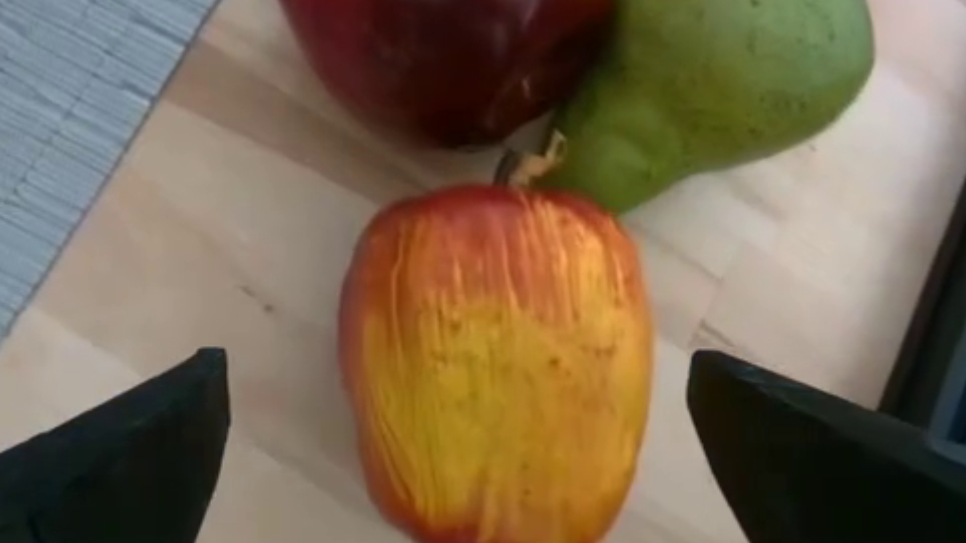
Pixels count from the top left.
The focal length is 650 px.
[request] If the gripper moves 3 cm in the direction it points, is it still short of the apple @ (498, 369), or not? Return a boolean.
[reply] False
